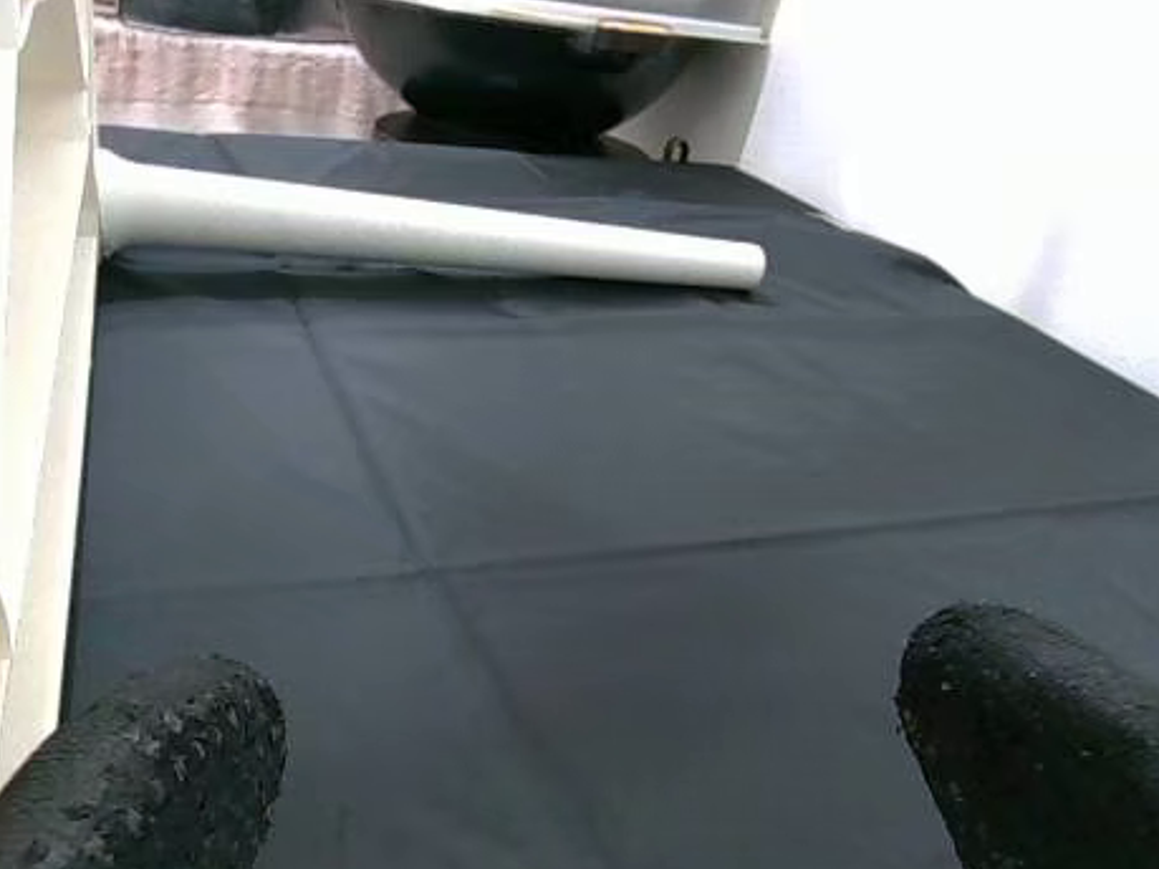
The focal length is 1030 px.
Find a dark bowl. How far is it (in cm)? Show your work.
Position in the image: (531, 82)
Edges: (363, 56), (658, 98)
Size in pixels = sqrt((658 - 363)^2 + (98 - 56)^2) = 298 px
Physical size ≈ 28.6 cm
Depth = focal length * physical size / size in pixels = 1030 * 28.6 / 298 = 98.9 cm
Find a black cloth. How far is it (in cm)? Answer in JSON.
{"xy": [576, 562], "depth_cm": 35.6}
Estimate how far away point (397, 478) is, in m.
0.391
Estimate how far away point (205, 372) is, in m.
0.441
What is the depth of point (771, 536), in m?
0.392
